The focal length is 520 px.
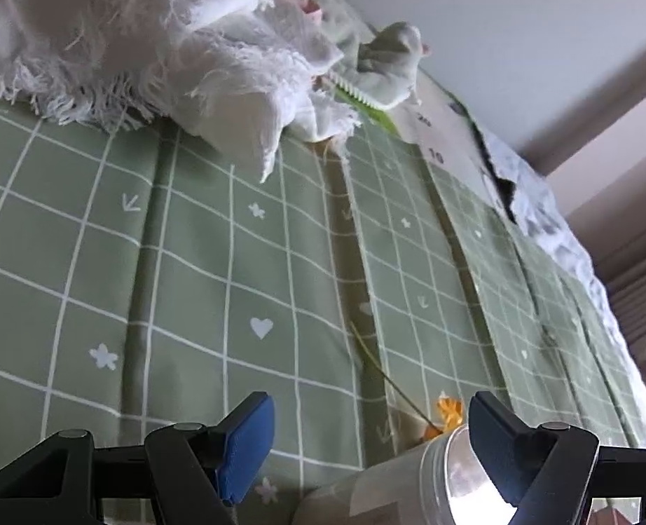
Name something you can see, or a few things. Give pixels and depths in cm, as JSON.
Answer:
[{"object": "plastic jar", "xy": [404, 497], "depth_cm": 20.4}, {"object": "green checked bedspread", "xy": [53, 248], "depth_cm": 24.2}, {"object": "crumpled white fringed blanket", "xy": [115, 17], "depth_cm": 28.5}, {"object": "small pale green soft toy", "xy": [389, 66], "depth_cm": 75.0}]

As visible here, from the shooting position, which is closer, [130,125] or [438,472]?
[438,472]

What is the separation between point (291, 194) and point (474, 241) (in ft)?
1.142

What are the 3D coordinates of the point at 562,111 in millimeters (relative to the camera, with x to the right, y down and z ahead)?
(739, -478, 1476)

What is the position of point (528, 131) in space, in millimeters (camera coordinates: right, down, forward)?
(636, -415, 1525)

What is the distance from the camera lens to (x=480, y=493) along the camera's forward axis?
205mm

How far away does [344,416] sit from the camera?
0.320 meters

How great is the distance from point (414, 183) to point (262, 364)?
16.04 inches

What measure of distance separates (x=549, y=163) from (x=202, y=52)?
151.2cm

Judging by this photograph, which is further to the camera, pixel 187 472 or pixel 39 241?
pixel 39 241

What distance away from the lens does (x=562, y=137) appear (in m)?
1.544

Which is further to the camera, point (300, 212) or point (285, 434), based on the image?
point (300, 212)

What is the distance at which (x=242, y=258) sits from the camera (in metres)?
0.339

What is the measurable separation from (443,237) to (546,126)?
1146mm

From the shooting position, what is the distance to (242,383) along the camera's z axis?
282mm

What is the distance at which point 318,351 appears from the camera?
33.6 cm

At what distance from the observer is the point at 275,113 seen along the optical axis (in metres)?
0.309

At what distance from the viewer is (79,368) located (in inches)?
8.58
